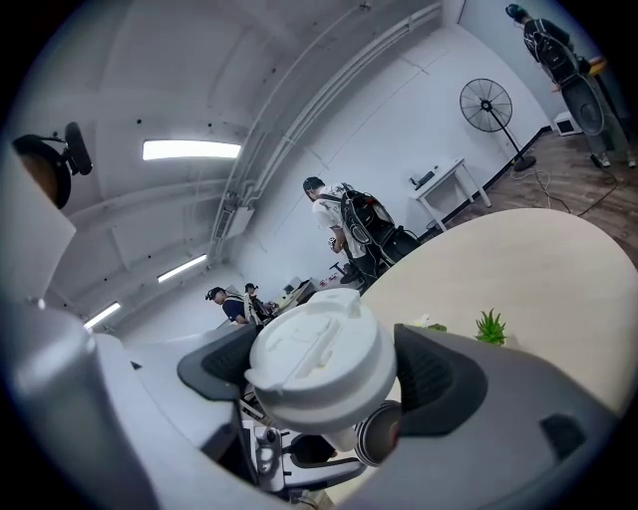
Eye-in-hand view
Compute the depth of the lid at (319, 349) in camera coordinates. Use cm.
It's roughly 6.4 centimetres from the lens.

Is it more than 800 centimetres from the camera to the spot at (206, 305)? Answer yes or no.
no

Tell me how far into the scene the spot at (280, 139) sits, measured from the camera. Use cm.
Close to 228.0 centimetres.

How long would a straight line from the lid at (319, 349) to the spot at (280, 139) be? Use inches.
Roughly 122.1 inches in a straight line.

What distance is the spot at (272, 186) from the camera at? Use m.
It's about 2.990 metres away.

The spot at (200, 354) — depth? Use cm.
Around 4.4 centimetres.

